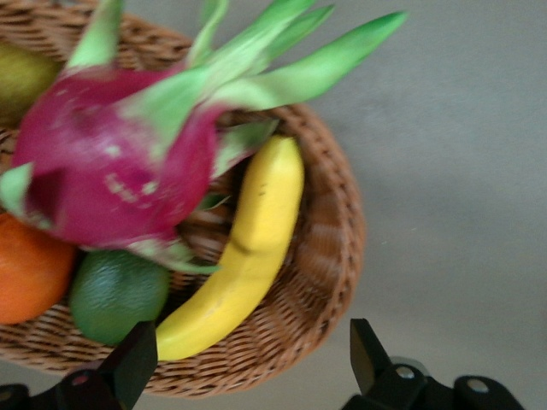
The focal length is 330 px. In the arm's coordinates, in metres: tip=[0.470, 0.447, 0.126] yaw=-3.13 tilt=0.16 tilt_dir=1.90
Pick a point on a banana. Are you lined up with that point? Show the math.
Banana: at (252, 256)
Spot straight below the gripper: (253, 265)
Gap right in the image ≈ -0.001 m
Gap up in the image ≈ 0.007 m
Image right, in the arm's axes = (cos(yaw), sin(yaw)) = (cos(-3.13), sin(-3.13)) = (-1.000, -0.012)
Image up, in the arm's axes = (-sin(yaw), cos(yaw)) = (0.012, -1.000)
Move = gap right × image right + gap up × image up = -0.001 × (-1.000, -0.012) + 0.007 × (0.012, -1.000) = (0.001, -0.007) m
Target = tip + move = (0.470, 0.447) + (0.001, -0.007) = (0.471, 0.440) m
Length of the move = √(0.001² + (-0.007)²) = 0.007 m
Lined up (within 0.02 m)? 0.007 < 0.02, so yes
